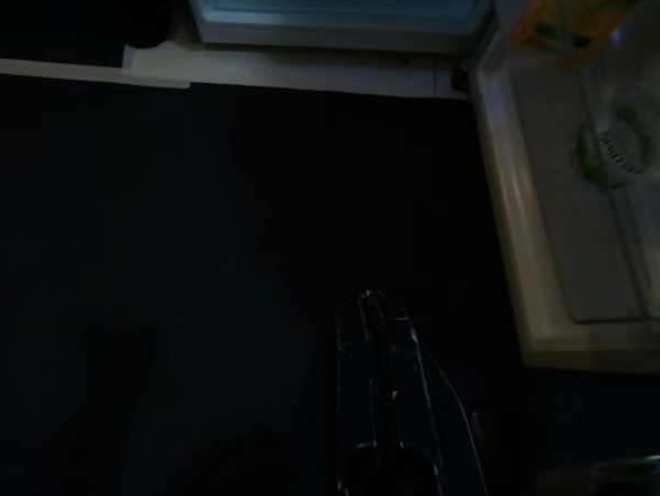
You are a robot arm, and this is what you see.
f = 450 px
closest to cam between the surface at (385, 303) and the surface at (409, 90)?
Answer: the surface at (385, 303)
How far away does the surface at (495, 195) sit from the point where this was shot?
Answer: 63.3 cm
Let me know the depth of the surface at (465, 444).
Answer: 6.9 cm
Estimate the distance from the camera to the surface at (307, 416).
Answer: 7.5 cm
